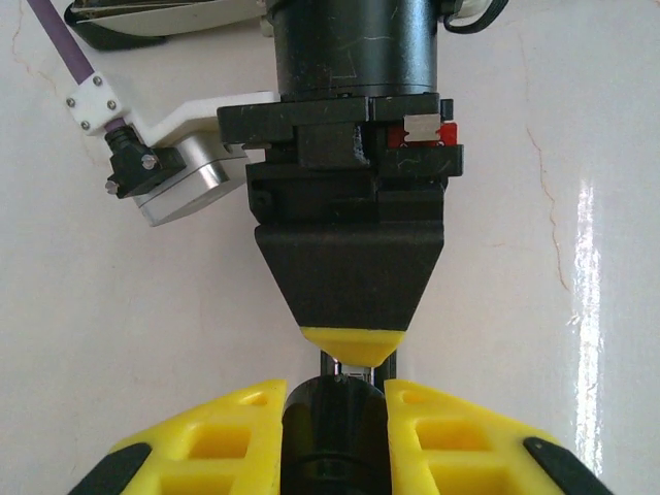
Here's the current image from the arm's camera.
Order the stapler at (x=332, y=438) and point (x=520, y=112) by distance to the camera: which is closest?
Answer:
I'd say the stapler at (x=332, y=438).
